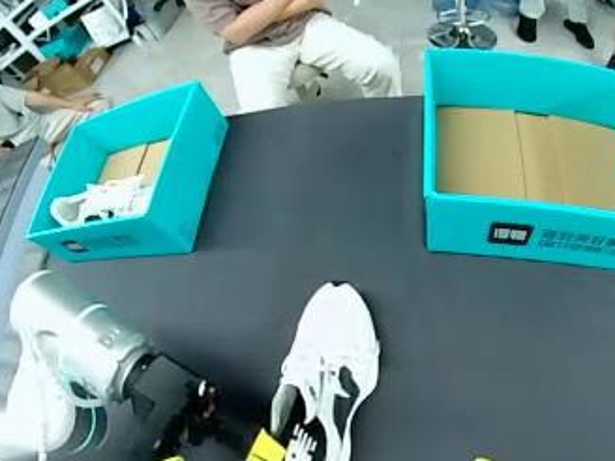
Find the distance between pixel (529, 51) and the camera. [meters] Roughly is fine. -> 1.76
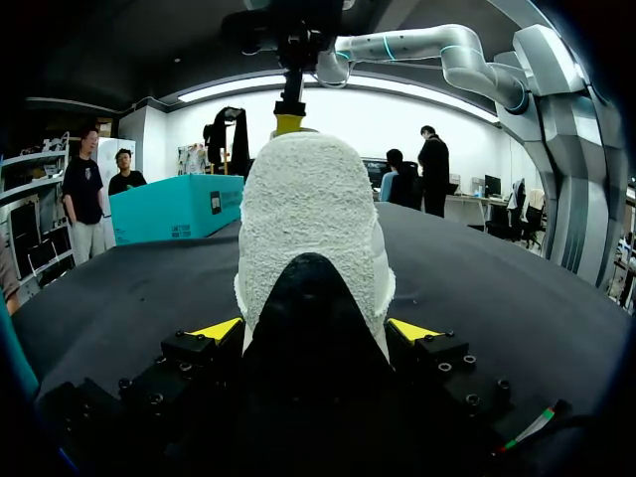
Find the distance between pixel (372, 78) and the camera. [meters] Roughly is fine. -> 2.27
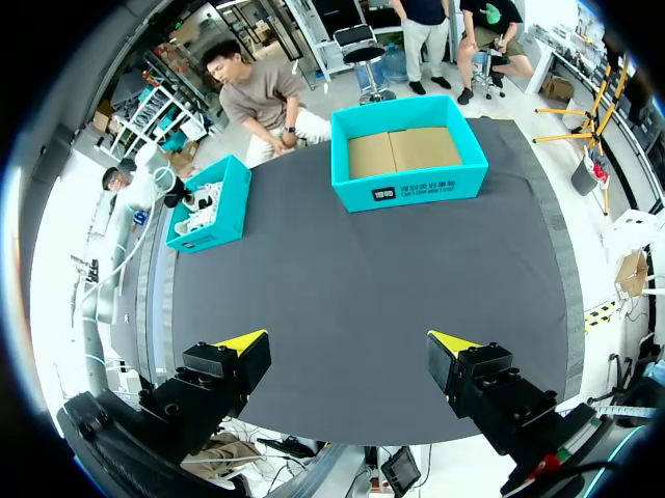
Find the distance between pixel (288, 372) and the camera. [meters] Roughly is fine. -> 0.53
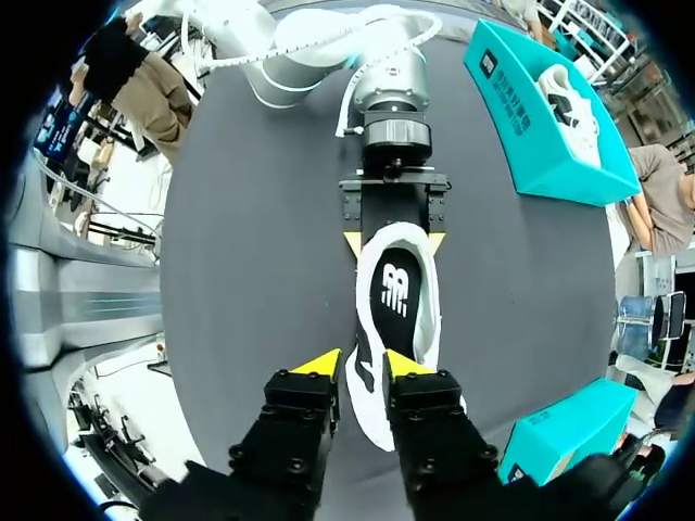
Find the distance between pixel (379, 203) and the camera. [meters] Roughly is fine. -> 0.31
